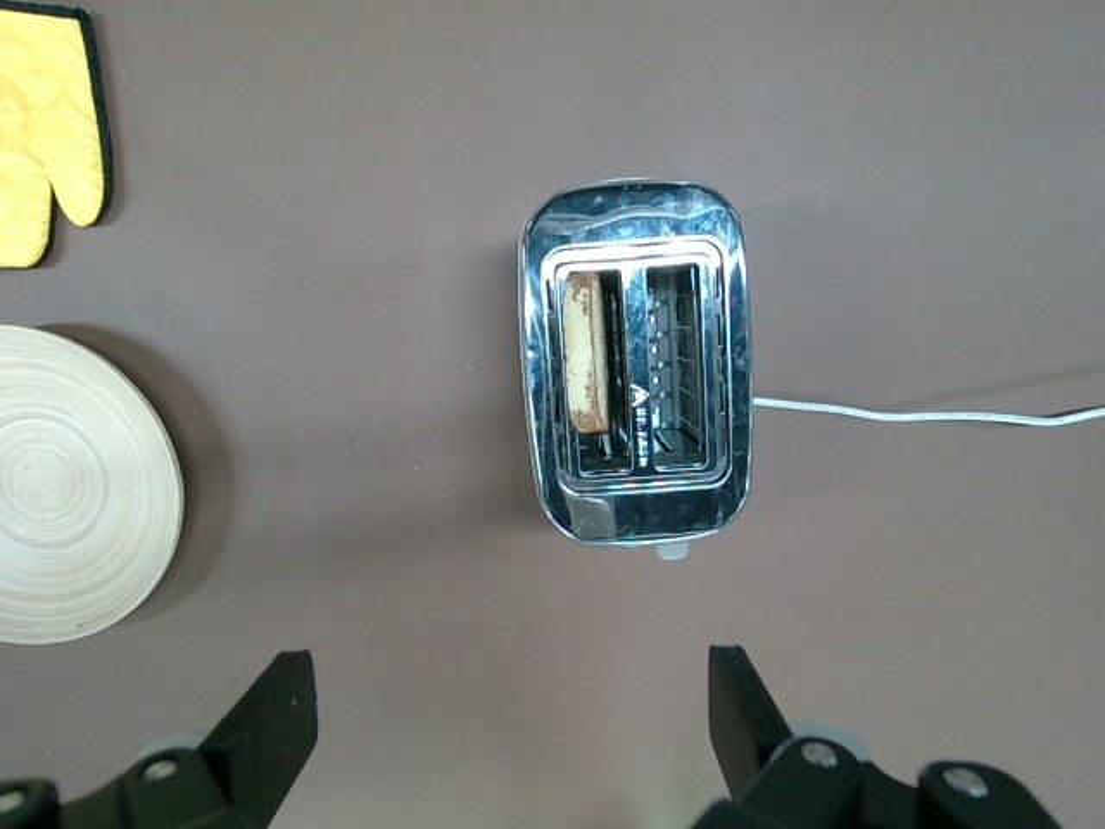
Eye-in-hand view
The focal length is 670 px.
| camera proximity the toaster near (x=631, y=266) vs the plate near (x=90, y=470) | The toaster |
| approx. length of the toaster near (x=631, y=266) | 24.8 centimeters |
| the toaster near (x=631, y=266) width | 15.4 centimeters |
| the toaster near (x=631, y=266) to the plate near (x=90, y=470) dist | 54.9 centimeters |
